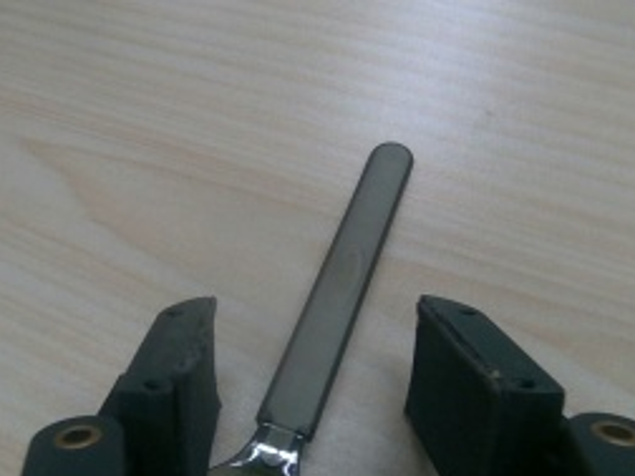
Find the true width of the silvery metal handle seen at x=291, y=409. In mm, please. Roughly is fine. Number only. 11
